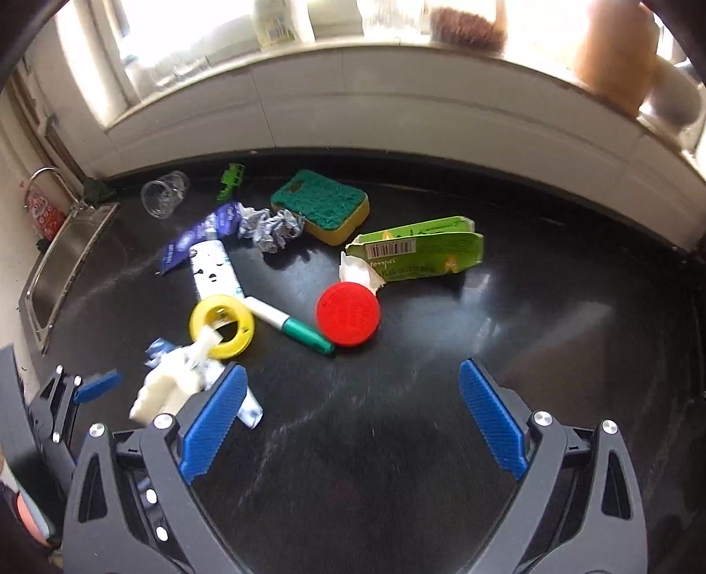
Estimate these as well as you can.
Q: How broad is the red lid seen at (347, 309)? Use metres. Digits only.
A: 0.049
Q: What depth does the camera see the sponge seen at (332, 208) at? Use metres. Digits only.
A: 0.259
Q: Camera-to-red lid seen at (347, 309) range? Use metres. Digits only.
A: 0.206
